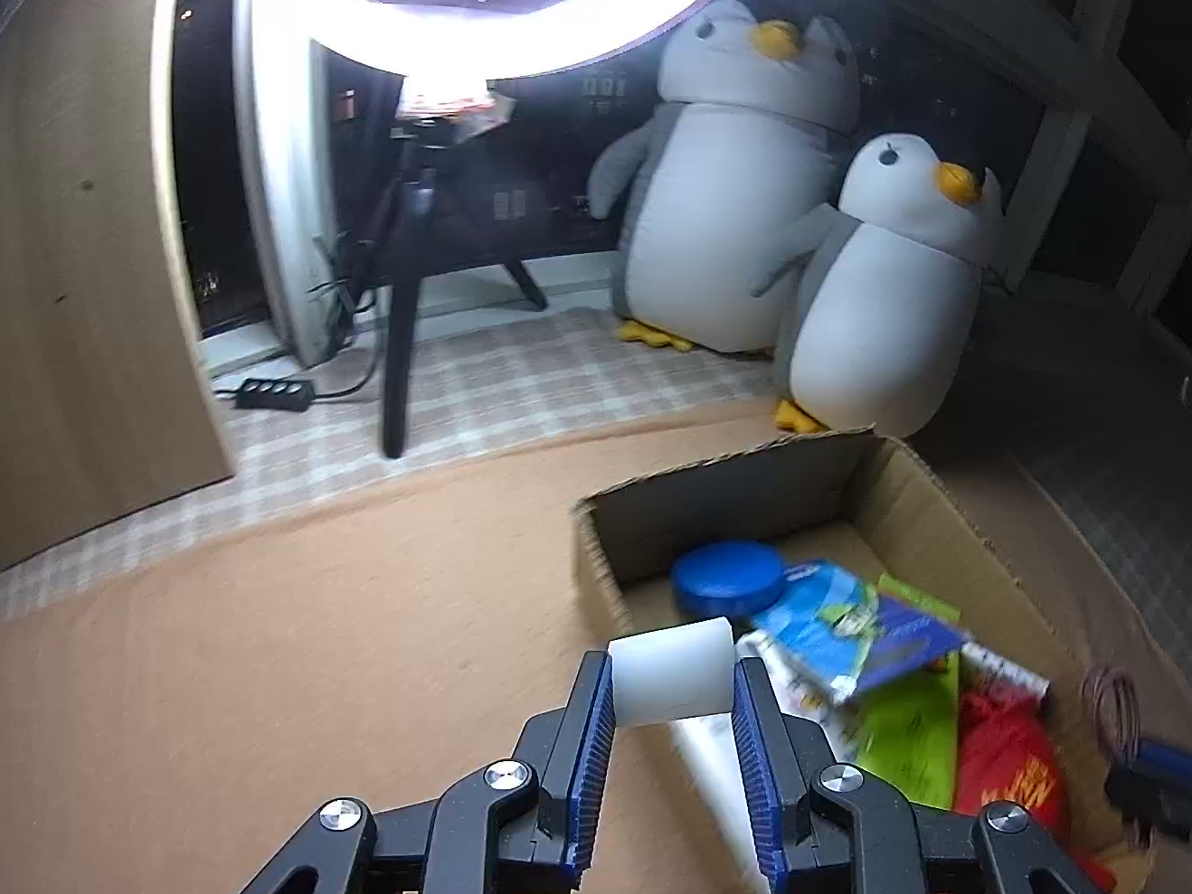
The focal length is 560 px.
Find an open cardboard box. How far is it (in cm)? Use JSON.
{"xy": [929, 486], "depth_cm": 25.3}
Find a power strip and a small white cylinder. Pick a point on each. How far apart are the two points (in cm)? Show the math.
Power strip: at (278, 396), depth ≈ 30.3 cm
Small white cylinder: at (671, 672), depth ≈ 11.1 cm
Difference in the image plane ≈ 29.4 cm
Depth difference = 30.3 - 11.1 = 19.2 cm
Total distance = √(difference in the image plane² + depth difference²) = √(29.4² + 19.2²) = 35.1 cm
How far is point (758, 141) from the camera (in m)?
0.291
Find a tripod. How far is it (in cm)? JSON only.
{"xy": [409, 269], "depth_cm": 26.1}
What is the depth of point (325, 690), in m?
0.202
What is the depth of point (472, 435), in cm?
31.8
